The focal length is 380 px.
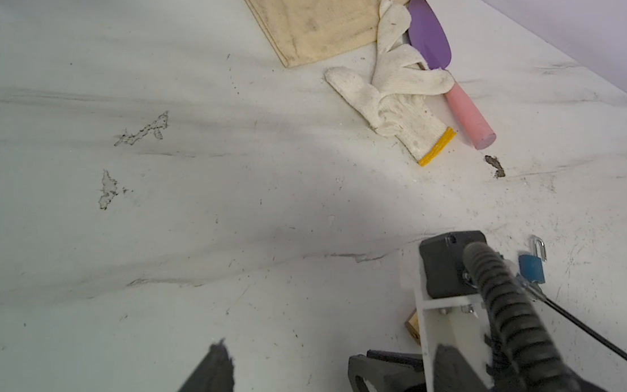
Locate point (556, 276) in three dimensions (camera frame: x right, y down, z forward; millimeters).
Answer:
(271, 81, 417)

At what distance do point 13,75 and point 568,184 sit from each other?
59.3 centimetres

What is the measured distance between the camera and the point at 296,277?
1.060 ft

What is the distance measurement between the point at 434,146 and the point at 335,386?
240mm

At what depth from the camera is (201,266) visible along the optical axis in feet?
0.995

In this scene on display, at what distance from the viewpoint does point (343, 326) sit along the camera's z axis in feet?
1.059

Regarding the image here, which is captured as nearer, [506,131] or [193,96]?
[193,96]

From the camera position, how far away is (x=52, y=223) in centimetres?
28.1

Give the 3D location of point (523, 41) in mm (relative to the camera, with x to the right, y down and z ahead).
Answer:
(328, -226, 553)

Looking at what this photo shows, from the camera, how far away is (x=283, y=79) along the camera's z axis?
0.382 meters

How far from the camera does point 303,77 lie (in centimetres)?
39.1

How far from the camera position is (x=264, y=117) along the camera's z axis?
1.185 feet

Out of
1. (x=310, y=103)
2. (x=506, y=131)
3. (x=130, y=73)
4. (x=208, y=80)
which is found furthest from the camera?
(x=506, y=131)

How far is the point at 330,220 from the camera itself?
1.146ft

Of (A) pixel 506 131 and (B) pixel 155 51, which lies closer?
(B) pixel 155 51

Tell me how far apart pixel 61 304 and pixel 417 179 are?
311mm

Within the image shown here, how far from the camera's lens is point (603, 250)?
456mm

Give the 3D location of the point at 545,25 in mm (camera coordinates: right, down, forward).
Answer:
(377, -260, 570)

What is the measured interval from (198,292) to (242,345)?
4.8 centimetres

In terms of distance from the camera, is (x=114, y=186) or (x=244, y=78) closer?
(x=114, y=186)

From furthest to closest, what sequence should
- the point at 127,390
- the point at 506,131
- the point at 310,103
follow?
the point at 506,131 > the point at 310,103 > the point at 127,390

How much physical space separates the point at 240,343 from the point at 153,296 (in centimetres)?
6.9

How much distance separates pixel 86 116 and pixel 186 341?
18.0 cm
